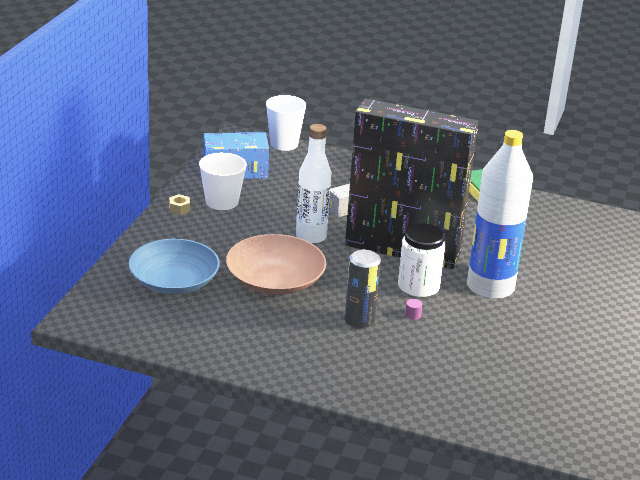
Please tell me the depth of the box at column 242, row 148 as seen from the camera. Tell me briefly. The distance from the camera to the box at column 242, row 148 is 265cm.
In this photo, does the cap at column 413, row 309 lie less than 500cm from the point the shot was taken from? yes
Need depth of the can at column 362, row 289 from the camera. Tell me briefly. The camera sees the can at column 362, row 289 at a depth of 222cm.
